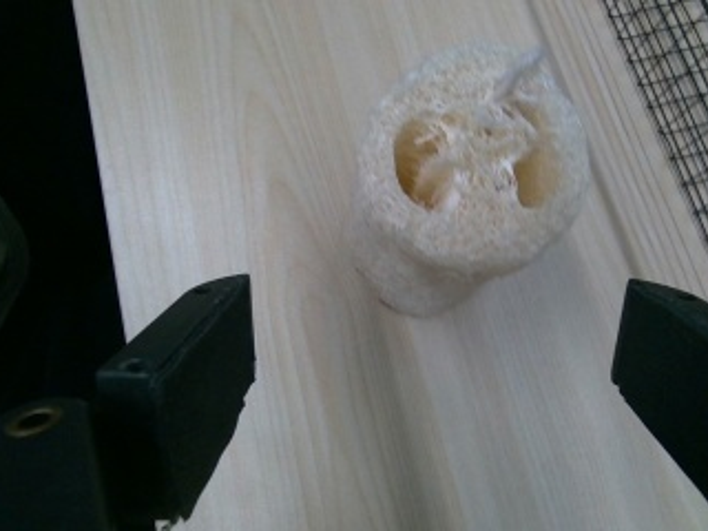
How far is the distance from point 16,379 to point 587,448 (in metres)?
0.30

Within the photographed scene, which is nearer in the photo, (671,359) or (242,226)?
(671,359)

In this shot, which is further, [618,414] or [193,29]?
[193,29]

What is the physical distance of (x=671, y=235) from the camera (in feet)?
0.66

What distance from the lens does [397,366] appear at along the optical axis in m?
0.19

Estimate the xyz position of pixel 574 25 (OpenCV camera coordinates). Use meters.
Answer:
(0.108, -0.118, 0.228)

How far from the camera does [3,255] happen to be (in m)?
0.28

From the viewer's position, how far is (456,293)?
0.17m

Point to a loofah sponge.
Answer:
(470, 178)

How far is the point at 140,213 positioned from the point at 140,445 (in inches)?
6.11

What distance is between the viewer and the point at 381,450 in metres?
0.18

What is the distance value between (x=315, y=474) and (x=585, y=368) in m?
0.11

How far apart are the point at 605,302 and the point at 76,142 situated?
0.32 metres

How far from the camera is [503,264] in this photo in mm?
127

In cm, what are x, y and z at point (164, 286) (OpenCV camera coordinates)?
(-7.4, 0.8, 19.6)

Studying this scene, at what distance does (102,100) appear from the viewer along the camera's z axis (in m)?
0.21

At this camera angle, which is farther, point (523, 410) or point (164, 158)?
point (164, 158)

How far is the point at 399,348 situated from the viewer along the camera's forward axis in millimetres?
190
